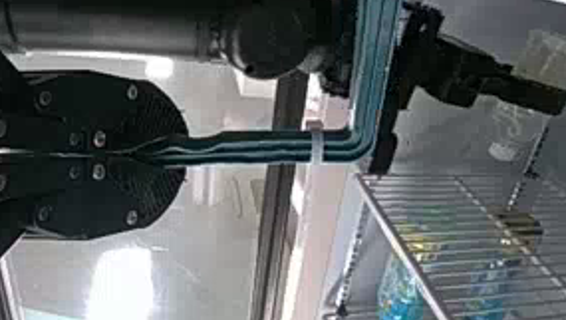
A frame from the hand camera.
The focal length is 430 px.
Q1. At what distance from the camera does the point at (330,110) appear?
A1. Looks like 0.578 metres.

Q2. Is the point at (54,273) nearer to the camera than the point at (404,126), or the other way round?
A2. It's the point at (404,126).

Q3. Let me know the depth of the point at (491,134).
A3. Close to 0.626 metres.

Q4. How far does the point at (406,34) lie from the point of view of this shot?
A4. Somewhere near 0.402 metres.

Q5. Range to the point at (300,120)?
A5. The camera is 0.586 metres from the point at (300,120).

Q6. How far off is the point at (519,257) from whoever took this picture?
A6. The depth is 0.532 metres.

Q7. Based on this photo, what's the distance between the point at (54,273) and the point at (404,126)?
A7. It's about 0.673 metres.

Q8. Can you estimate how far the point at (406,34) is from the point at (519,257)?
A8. The distance is about 0.335 metres.

